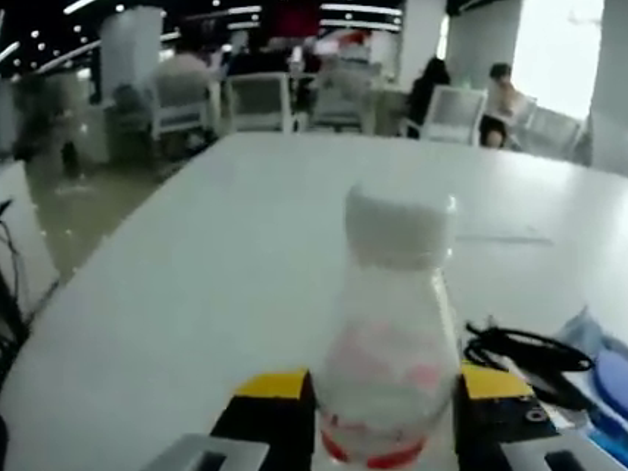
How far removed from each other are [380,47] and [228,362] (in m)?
5.820

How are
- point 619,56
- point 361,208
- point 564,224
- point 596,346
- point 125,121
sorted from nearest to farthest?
point 361,208 < point 596,346 < point 564,224 < point 619,56 < point 125,121

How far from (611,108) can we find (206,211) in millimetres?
3144

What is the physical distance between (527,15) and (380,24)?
2.758 m

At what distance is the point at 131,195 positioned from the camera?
2645 millimetres

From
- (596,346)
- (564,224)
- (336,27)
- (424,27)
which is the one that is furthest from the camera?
(336,27)

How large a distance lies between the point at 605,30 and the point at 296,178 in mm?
3296

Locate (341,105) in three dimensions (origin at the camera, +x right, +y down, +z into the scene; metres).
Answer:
(0.223, -1.217, 2.747)

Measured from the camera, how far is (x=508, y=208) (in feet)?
1.684

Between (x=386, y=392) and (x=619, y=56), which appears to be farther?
(x=619, y=56)

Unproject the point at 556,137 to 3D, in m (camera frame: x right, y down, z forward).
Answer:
(1.885, -0.809, 1.841)

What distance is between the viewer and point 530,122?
210.6 cm

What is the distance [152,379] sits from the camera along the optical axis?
23.1 cm

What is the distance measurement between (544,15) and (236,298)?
436.0cm

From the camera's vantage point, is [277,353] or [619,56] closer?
[277,353]

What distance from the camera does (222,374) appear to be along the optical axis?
0.241m

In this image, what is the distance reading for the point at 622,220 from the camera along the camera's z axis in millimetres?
482

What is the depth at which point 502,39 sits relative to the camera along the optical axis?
331.0 cm

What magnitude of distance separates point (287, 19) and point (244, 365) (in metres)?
3.038

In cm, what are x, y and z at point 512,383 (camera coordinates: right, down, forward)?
(5.9, 4.7, 7.5)

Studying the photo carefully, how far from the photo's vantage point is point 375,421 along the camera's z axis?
0.091 meters

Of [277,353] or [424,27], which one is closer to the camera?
[277,353]

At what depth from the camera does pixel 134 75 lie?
11.639 feet
